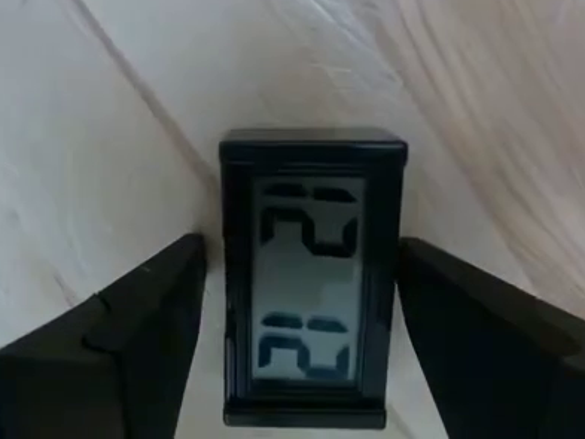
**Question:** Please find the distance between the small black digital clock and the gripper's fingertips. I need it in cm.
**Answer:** 0.9 cm

